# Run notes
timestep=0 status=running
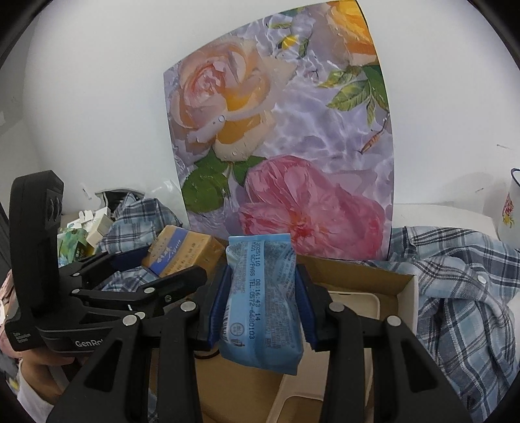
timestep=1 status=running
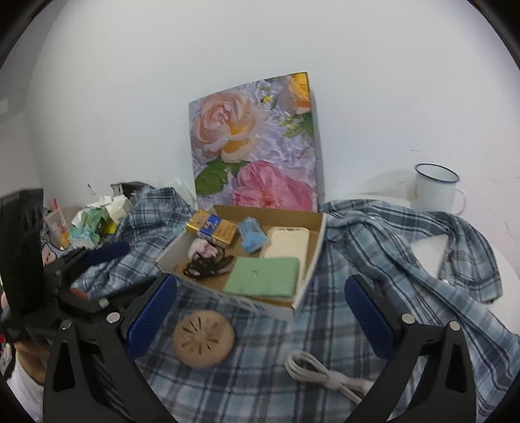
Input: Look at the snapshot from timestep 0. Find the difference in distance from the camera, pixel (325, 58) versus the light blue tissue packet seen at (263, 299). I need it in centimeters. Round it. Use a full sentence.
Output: The depth offset of pixel (325, 58) relative to the light blue tissue packet seen at (263, 299) is 6 centimetres.
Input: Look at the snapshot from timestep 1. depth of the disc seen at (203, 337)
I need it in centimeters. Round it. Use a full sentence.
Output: The range from the camera to the disc seen at (203, 337) is 20 centimetres.
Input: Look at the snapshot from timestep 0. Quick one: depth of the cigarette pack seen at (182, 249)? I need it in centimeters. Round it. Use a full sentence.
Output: The depth of the cigarette pack seen at (182, 249) is 16 centimetres.
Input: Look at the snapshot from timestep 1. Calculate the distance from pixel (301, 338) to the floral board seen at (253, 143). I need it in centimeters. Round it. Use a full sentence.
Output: As the crow flies, pixel (301, 338) to the floral board seen at (253, 143) is 36 centimetres.
